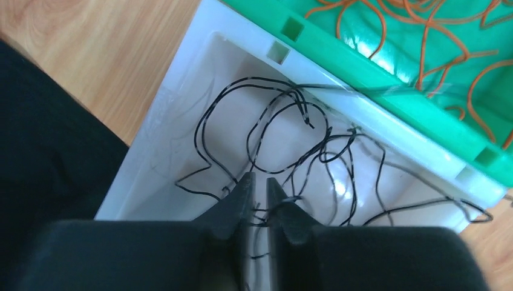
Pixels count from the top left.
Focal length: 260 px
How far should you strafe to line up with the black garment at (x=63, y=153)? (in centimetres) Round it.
15 centimetres to the left.
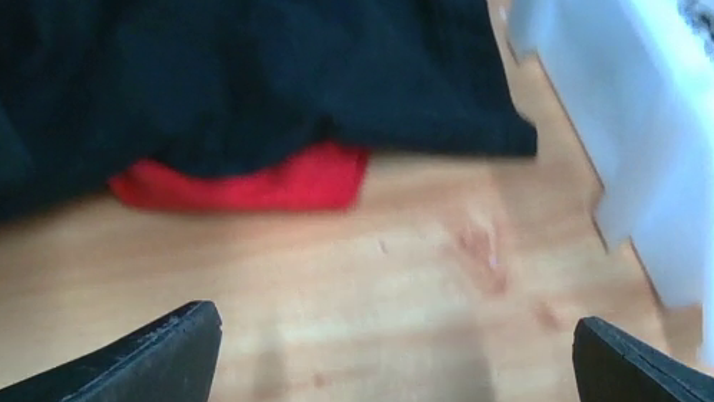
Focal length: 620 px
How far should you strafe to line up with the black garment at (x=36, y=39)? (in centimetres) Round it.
13 centimetres to the left.
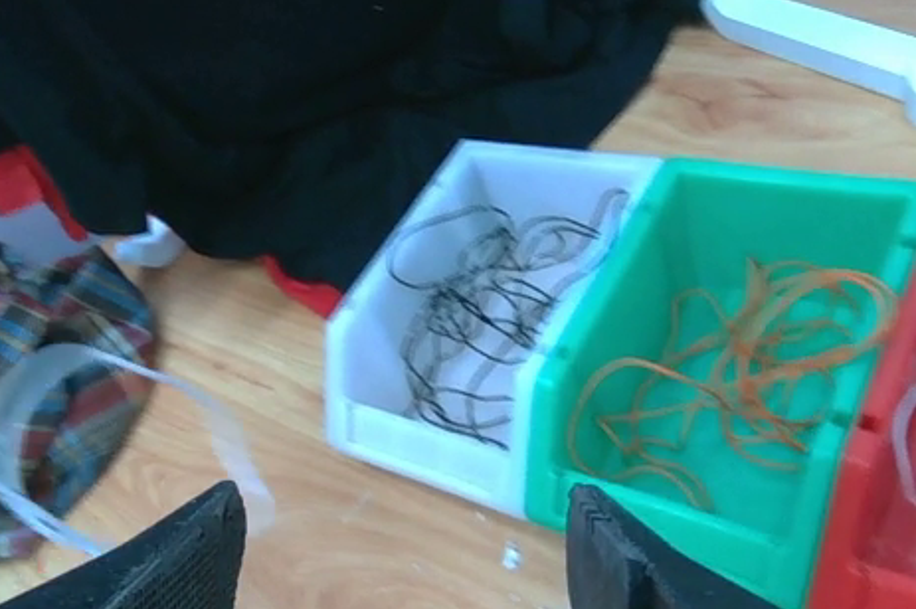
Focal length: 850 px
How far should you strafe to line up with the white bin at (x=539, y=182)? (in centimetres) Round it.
6 centimetres to the right.
